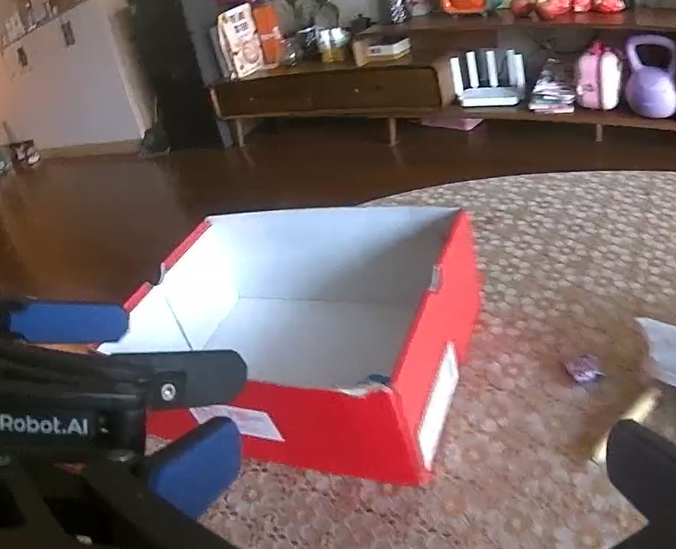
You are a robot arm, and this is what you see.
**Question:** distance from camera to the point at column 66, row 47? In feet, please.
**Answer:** 10.0 feet.

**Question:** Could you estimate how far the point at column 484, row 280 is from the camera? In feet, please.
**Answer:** Depth: 1.8 feet.

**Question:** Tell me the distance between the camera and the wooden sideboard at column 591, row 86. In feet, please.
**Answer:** Somewhere near 5.3 feet.

